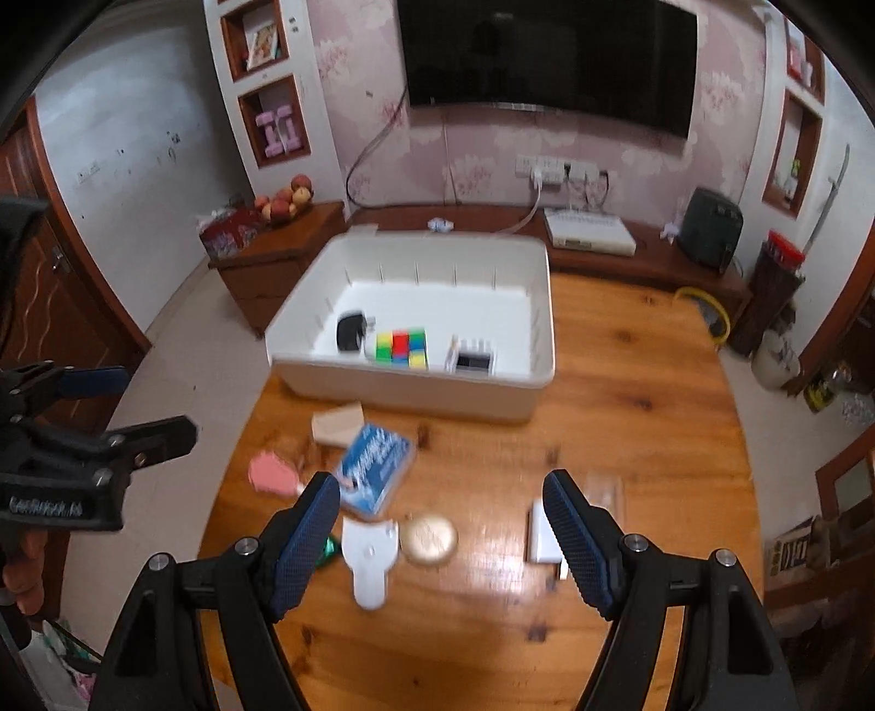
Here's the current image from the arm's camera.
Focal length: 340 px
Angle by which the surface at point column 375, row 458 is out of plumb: 90°
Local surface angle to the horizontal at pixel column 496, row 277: 83°
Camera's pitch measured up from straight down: 42°
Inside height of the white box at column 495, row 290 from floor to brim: 0.08 m
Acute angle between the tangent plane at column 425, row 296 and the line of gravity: 87°
